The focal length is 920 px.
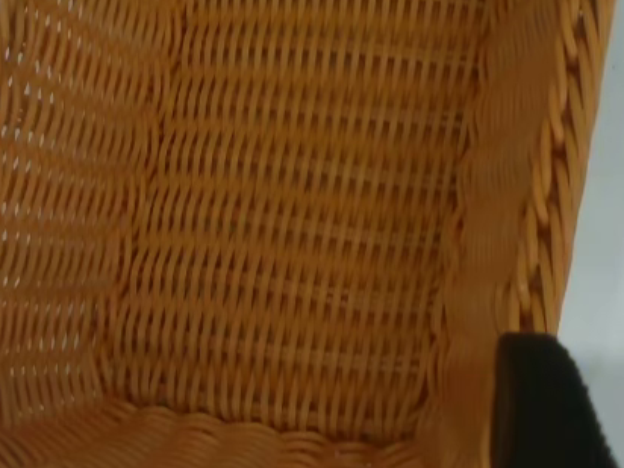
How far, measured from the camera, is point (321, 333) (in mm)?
355

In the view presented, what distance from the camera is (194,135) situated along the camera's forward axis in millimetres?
370

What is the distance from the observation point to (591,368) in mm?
366

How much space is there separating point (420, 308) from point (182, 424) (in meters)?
0.097

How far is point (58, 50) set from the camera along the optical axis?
12.47 inches

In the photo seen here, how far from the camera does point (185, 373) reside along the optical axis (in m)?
0.362

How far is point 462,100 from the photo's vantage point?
352mm

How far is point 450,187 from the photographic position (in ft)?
1.142

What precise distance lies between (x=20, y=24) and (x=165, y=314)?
126 mm

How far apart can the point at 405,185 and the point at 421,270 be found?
3.3cm

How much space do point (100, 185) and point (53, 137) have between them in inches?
1.39

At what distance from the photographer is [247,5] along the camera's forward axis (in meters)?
0.373

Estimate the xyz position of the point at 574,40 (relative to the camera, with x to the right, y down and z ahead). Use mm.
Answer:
(71, -52, 247)

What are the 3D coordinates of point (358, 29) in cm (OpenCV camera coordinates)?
(1.8, -8.1, 36.5)

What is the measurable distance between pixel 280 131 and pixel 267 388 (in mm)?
100

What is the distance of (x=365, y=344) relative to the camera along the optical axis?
0.351 m

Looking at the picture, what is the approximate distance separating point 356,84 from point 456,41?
0.138ft

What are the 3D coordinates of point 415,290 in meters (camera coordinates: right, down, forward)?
(0.039, 0.021, 0.349)
